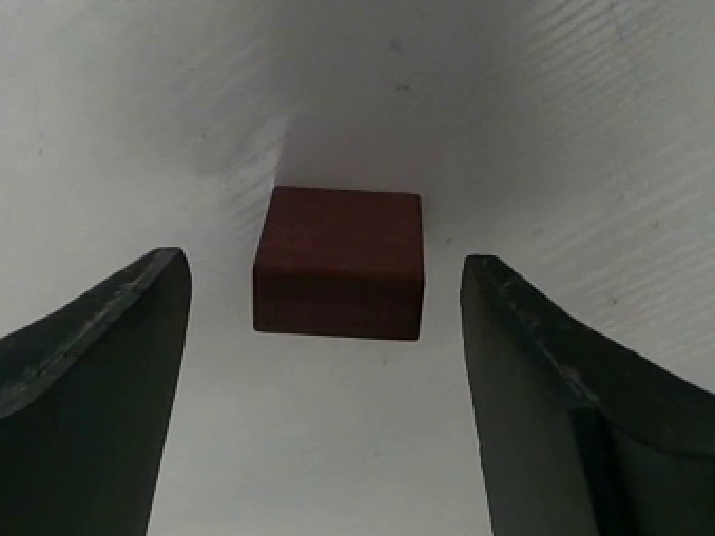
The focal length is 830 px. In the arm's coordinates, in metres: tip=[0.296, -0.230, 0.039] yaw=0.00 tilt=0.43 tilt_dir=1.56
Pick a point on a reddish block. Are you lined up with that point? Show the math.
Reddish block: pixel (342, 252)
Going straight down, the gripper lands at: (323, 269)
Gap right in the image: about 0.004 m
Gap up in the image: about 0.004 m
Image right, in the arm's axes = (cos(yaw), sin(yaw)) = (cos(0.00), sin(0.00)) = (1.000, 0.000)
Image up, in the arm's axes = (-sin(yaw), cos(yaw)) = (0.000, 1.000)
Move = gap right * image right + gap up * image up = 0.004 * (1.000, 0.000) + 0.004 * (0.000, 1.000) = (0.004, 0.004) m
New position = tip + move = (0.296, -0.230) + (0.004, 0.004) = (0.300, -0.226) m
Length of the move = sqrt(0.004^2 + 0.004^2) = 0.006 m
Lined up (within 0.02 m)? 0.006 < 0.02, so yes
